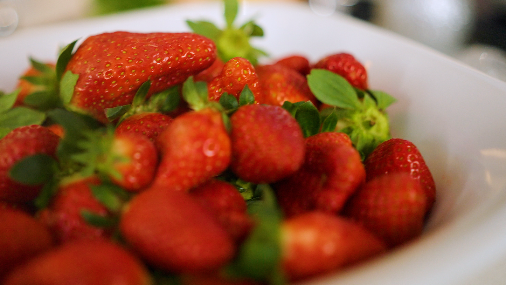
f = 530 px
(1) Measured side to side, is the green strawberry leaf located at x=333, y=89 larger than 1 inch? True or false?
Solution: False
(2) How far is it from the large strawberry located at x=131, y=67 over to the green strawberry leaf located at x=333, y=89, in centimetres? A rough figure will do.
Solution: 7 centimetres
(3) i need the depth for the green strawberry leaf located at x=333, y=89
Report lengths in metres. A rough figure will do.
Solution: 0.20 metres
